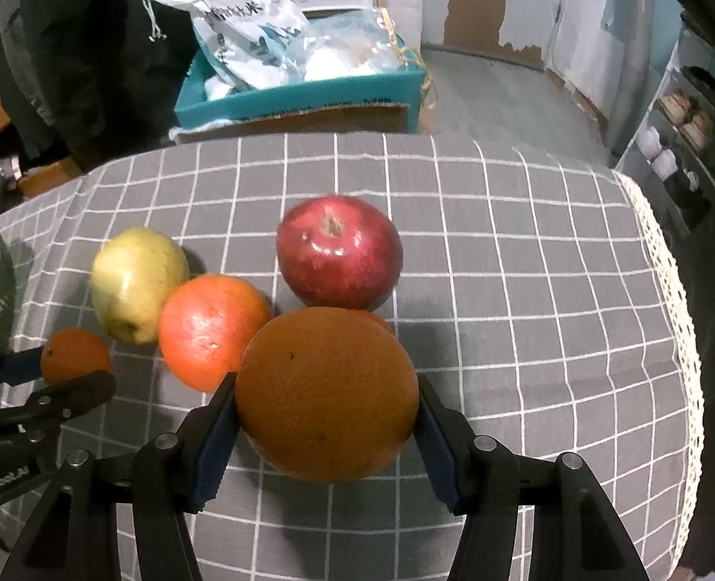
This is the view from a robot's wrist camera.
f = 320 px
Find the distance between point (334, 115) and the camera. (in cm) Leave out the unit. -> 39.2
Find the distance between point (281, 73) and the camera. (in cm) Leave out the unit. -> 38.4
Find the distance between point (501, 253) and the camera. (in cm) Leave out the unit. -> 21.8
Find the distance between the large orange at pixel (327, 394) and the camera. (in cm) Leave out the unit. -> 8.1
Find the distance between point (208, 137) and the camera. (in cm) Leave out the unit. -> 37.6
